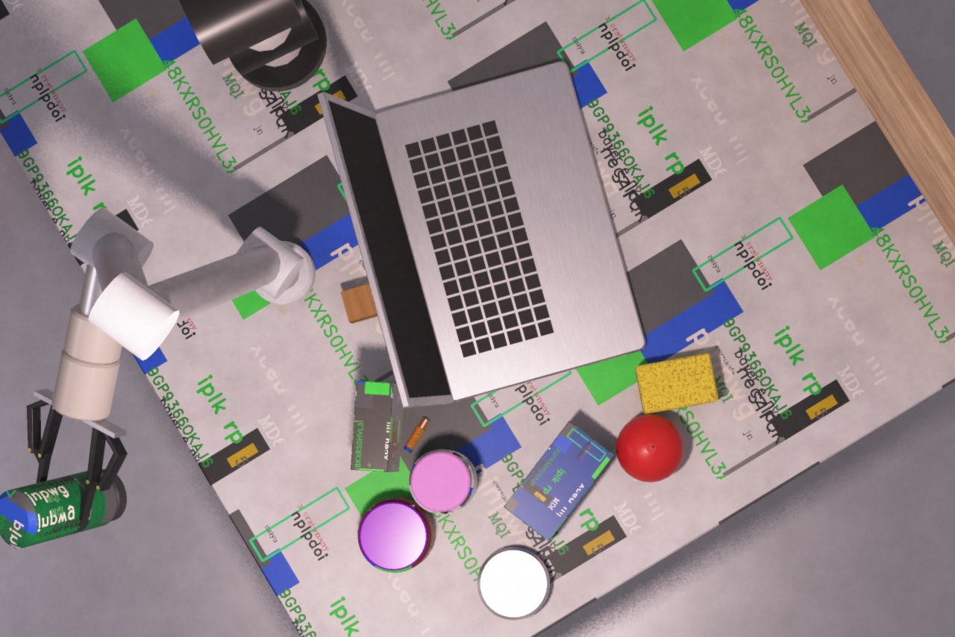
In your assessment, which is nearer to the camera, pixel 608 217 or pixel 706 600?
pixel 608 217

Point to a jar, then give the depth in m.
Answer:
(396, 535), 2.550 m

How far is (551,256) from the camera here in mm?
2657

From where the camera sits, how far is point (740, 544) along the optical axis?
3.467 m

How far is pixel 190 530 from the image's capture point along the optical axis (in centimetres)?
350.3

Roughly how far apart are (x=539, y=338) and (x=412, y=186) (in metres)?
0.235

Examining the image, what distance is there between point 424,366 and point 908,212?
606 mm

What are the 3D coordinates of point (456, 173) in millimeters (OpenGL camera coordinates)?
(-25, 173, -2667)

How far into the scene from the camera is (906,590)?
11.327 ft

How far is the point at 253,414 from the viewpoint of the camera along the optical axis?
2.672m

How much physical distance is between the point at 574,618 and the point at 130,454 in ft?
2.428

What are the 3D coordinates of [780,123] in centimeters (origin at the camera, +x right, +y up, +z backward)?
(36.0, 23.2, -266.9)

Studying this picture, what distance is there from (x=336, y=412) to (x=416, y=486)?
0.188 m

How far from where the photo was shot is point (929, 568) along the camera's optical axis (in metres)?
3.453

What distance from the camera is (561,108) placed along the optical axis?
2.668 meters

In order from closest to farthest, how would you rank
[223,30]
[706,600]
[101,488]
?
1. [223,30]
2. [101,488]
3. [706,600]

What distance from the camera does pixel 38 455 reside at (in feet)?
7.722

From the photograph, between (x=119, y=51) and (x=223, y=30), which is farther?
(x=119, y=51)
